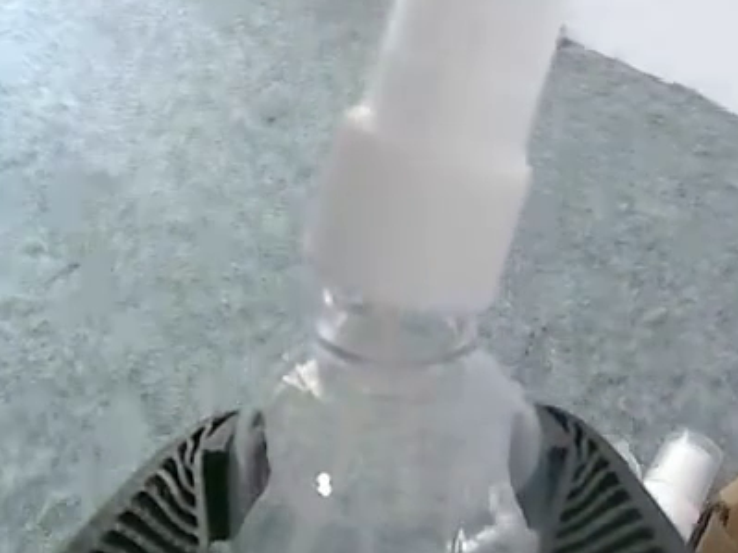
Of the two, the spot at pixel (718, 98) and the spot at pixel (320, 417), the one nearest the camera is the spot at pixel (320, 417).
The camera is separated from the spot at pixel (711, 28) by 53.2 centimeters.
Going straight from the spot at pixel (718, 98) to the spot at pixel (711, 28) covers 4.7 centimeters.
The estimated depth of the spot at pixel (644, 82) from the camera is 55.8 centimeters.
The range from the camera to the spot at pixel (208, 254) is 37.1 centimeters.
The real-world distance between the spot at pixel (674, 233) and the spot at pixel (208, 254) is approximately 24.8 centimeters.
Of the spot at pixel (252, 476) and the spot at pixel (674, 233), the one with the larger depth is the spot at pixel (674, 233).
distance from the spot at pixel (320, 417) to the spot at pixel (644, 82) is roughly 50.8 centimeters
